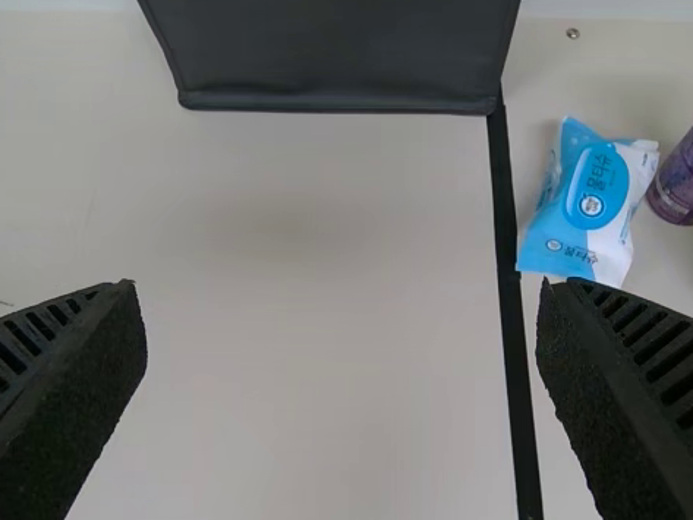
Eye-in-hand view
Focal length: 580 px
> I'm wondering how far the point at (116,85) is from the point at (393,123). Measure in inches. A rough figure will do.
Roughly 11 in.
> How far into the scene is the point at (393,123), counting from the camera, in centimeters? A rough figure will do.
Roughly 54 cm.
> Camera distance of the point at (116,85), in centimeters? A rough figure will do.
Roughly 57 cm.
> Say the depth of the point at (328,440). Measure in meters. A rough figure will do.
Roughly 0.42 m.
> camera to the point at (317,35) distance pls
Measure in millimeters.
Roughly 477 mm.
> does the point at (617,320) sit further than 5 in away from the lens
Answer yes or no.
No.
